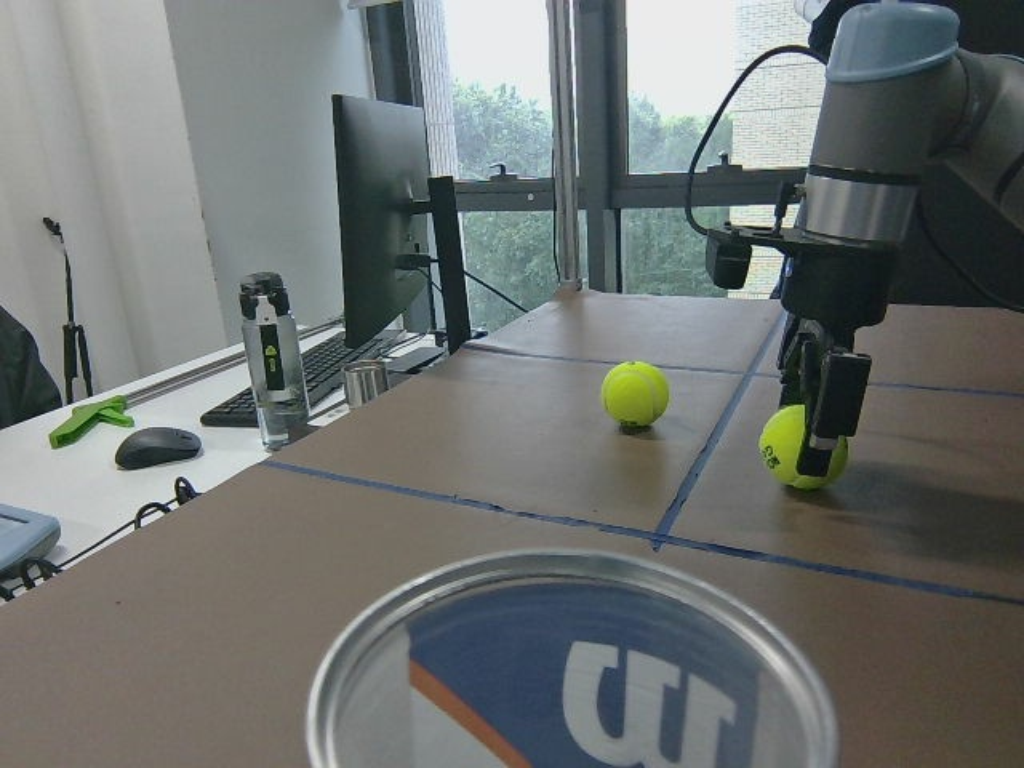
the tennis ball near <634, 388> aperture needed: 0.066 metres
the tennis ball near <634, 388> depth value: 0.729 metres
